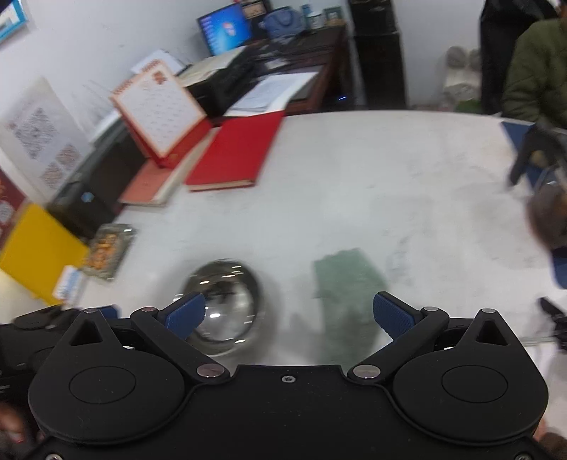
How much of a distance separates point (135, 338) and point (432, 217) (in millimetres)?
385

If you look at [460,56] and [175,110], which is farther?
[460,56]

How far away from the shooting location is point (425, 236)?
1.107 ft

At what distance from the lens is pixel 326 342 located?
27.7 cm

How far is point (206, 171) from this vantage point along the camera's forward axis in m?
0.555

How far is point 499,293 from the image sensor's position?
0.253 m

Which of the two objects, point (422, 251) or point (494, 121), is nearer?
point (422, 251)

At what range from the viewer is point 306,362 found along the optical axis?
292 millimetres

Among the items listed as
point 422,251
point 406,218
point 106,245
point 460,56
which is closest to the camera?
point 422,251

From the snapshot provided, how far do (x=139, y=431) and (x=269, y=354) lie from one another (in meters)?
0.302

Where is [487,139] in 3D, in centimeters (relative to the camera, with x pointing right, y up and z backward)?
(40.0, 18.6, -39.7)

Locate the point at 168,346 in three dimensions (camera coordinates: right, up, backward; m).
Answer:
(-0.035, -0.033, -0.066)

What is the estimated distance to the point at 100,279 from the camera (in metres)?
0.506

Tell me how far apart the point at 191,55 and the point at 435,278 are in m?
1.428

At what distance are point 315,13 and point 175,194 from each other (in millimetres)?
1605

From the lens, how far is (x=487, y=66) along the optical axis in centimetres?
75.1

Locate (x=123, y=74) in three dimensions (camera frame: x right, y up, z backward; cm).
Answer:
(-67.2, 64.2, -78.3)

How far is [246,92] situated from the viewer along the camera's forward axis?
86.9 cm

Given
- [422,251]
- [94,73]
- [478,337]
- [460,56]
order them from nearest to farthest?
[478,337] → [422,251] → [94,73] → [460,56]

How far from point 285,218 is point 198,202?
0.216 meters

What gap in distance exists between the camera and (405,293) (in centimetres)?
30.3

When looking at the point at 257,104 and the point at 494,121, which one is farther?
the point at 257,104

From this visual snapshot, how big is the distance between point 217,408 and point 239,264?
28.0cm
